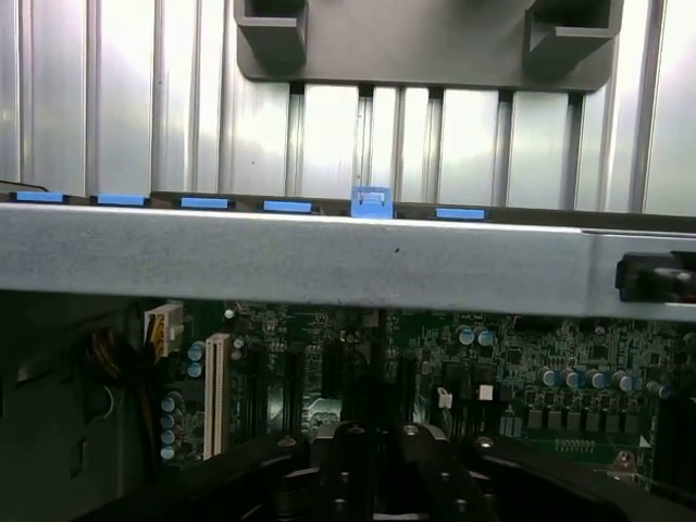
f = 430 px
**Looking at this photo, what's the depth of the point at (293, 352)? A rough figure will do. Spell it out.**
twenty-three centimetres

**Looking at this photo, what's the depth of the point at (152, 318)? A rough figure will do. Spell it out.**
twenty-one centimetres

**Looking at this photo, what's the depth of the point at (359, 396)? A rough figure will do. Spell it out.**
twenty-three centimetres

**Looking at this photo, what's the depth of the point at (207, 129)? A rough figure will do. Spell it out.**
twenty-five centimetres

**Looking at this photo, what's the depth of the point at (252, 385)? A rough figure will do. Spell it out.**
twenty-four centimetres

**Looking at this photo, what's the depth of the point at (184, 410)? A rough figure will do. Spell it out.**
twenty-four centimetres

